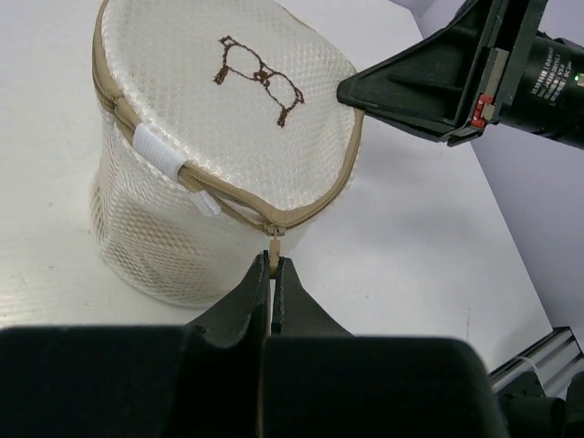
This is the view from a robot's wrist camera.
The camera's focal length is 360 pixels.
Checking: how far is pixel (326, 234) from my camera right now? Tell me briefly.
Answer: Relative to the camera, pixel (326, 234) sits at a depth of 40.2 cm.
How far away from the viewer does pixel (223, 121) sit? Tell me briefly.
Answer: In camera coordinates, pixel (223, 121) has a depth of 16.6 cm.
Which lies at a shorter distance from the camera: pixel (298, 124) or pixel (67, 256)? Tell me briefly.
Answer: Weighing pixel (298, 124) against pixel (67, 256) for camera distance, the nearer is pixel (298, 124).
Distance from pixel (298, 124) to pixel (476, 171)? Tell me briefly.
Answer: The Euclidean distance from pixel (476, 171) to pixel (298, 124) measures 58.2 cm.
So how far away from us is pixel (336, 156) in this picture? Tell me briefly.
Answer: The depth of pixel (336, 156) is 20.5 cm.
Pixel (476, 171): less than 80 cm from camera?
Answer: Yes
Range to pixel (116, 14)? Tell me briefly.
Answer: Pixel (116, 14) sits 15.8 cm from the camera.
